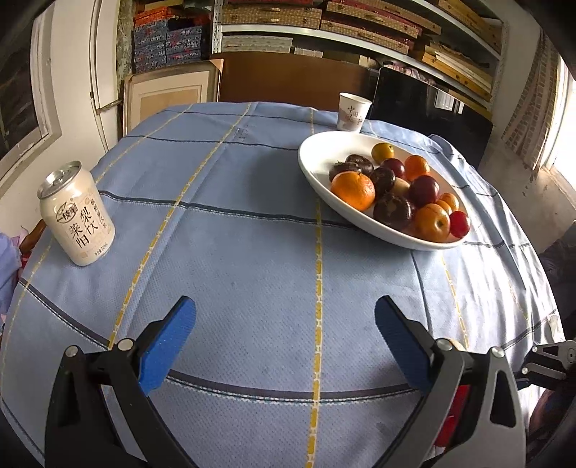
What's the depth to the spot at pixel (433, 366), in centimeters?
~5.6 centimeters
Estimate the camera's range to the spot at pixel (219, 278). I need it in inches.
~6.9 inches
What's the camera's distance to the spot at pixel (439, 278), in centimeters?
~19.7 centimeters
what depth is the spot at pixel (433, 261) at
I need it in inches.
~8.3 inches
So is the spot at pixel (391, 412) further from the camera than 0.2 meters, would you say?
no
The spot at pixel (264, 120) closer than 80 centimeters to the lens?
yes
